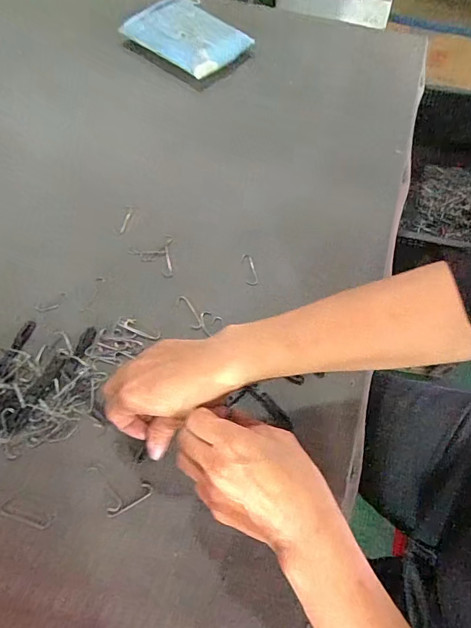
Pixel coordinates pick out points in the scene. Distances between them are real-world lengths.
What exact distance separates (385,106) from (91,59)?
1.474ft

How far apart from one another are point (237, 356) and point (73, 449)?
183 millimetres

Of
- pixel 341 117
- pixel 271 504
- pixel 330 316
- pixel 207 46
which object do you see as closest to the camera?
pixel 271 504

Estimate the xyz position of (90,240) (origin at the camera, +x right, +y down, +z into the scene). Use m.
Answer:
(-0.158, -0.080, 0.473)

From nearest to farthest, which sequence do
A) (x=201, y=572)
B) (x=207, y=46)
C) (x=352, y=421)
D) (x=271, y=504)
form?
(x=271, y=504)
(x=201, y=572)
(x=352, y=421)
(x=207, y=46)

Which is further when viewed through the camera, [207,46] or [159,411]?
[207,46]

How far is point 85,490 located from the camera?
35.8 centimetres

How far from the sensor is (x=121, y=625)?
310 mm

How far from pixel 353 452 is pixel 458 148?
2.130 feet

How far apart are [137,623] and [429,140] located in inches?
32.74

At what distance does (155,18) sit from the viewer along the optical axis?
631mm

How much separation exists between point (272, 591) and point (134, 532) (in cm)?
11.9

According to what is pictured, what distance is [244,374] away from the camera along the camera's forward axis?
30.0cm

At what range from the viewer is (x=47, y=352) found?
0.41 meters

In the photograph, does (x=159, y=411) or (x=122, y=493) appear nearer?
(x=159, y=411)

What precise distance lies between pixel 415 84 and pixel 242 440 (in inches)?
24.76

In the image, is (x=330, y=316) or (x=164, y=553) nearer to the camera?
(x=330, y=316)

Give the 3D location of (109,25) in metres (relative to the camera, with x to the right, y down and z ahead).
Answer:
(-0.180, -0.418, 0.629)

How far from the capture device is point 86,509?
350mm

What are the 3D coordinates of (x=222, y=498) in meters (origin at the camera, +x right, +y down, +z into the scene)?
(-0.008, 0.123, 0.274)

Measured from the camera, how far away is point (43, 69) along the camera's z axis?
0.61m

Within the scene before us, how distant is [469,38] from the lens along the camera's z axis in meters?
1.40

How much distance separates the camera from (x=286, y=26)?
66.7cm
